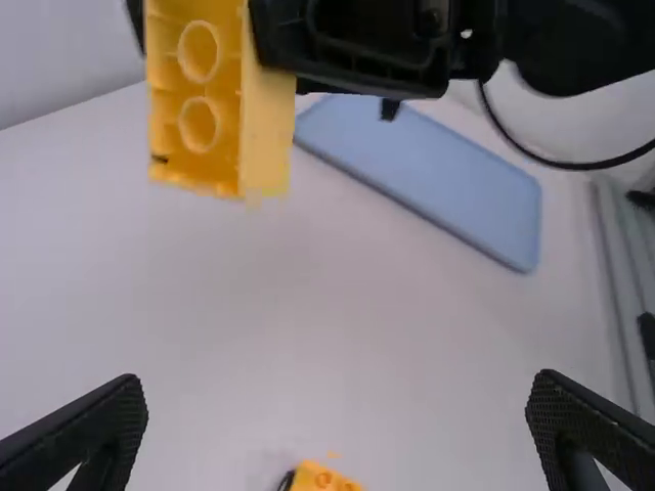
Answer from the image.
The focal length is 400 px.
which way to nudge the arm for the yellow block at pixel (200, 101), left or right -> left
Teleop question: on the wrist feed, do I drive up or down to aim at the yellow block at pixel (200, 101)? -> up
